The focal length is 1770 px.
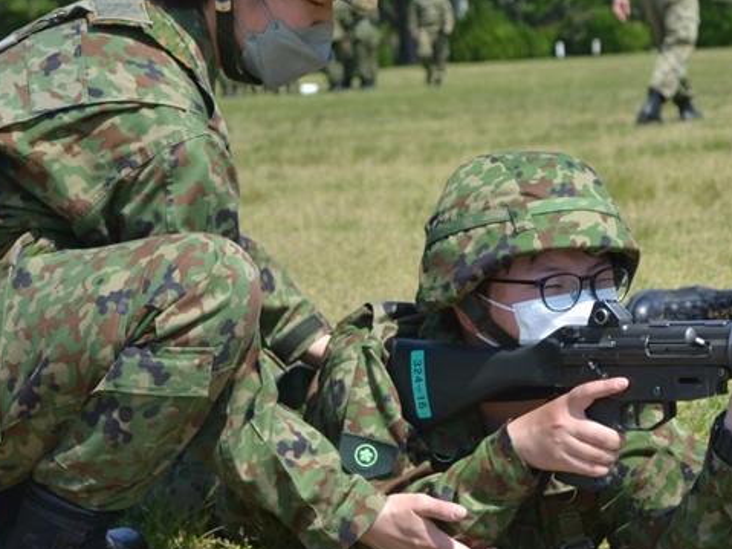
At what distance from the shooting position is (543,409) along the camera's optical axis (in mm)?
4060

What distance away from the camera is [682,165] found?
1345 centimetres

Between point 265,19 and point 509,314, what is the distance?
0.92 metres

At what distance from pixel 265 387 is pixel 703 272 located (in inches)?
192

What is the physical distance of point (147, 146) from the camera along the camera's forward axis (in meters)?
3.94

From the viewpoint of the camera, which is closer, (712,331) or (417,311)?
(712,331)

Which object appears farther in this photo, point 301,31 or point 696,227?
point 696,227

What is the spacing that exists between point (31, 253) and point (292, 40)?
784 mm

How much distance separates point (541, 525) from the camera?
4543 mm

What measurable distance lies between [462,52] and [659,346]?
56.3 meters

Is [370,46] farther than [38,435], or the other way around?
[370,46]

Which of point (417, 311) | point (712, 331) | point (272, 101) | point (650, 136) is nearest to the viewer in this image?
point (712, 331)

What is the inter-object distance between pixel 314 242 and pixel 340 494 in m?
6.57

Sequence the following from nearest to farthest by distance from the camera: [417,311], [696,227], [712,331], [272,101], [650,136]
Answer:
[712,331] → [417,311] → [696,227] → [650,136] → [272,101]

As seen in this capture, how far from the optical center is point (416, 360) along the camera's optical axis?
439 cm

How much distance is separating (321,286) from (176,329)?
5087mm

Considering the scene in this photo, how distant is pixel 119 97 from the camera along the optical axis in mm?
3920

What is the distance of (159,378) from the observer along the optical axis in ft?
12.7

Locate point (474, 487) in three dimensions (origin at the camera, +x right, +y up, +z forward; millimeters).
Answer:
(257, -503, 4204)

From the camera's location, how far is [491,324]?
4.40 metres

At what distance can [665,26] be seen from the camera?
59.5ft

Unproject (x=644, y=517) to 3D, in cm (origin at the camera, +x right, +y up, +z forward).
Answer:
(67, -59, 426)

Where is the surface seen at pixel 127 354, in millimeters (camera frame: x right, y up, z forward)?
(-508, -169, 3870)
